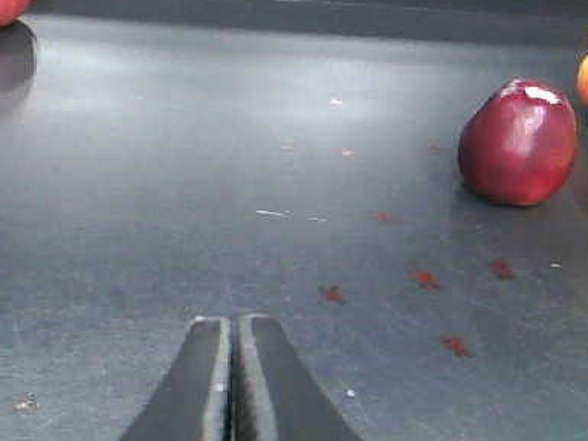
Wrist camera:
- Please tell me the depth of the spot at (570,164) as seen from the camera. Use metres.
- around 0.547 metres
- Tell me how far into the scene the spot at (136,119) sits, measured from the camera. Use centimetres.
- around 58.5 centimetres
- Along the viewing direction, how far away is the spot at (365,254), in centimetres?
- around 50.3 centimetres
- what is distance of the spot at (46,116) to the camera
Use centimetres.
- around 56.7 centimetres
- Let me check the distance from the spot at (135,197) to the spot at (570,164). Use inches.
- around 12.0 inches
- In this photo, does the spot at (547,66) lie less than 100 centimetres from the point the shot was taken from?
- yes
